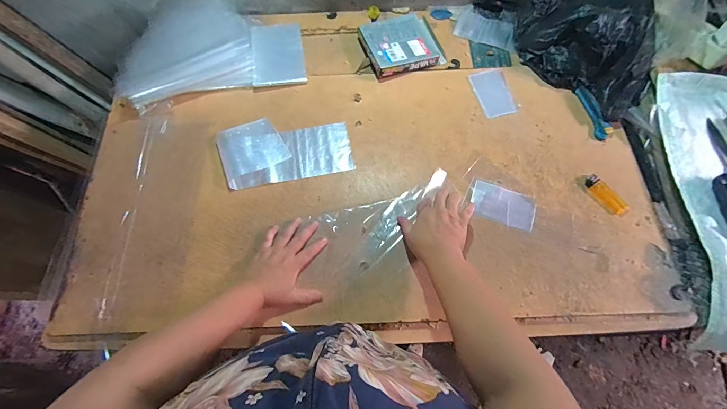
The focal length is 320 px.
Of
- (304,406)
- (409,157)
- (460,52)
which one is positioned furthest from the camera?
(460,52)

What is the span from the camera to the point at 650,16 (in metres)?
0.63

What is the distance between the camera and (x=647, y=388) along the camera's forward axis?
3.909ft

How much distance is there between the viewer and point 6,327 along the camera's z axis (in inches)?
56.66

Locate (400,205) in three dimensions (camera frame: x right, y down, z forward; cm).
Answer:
(6.8, 0.2, 58.4)

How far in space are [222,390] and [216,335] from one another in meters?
0.15

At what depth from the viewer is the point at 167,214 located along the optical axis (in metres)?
0.59

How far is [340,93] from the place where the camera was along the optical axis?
68.0 cm

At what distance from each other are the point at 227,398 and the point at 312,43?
2.350 feet

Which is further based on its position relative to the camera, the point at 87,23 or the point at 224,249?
the point at 87,23

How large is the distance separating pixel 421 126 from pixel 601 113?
351 millimetres

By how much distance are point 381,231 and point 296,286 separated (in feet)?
0.56

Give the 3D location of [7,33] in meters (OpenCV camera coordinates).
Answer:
(-0.884, -0.425, 0.801)

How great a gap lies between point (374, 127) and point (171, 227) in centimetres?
42.2

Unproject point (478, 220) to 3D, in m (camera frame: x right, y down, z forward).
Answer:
(0.204, 0.029, 0.574)

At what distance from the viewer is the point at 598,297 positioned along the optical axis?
0.52 m

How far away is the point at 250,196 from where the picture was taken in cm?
60.3

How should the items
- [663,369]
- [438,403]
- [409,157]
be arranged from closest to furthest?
[438,403], [409,157], [663,369]

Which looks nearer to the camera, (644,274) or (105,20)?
(644,274)

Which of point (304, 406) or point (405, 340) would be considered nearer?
point (304, 406)

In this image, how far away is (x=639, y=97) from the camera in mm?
664

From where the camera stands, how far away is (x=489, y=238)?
560 millimetres

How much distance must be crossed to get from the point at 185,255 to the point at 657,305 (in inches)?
30.59
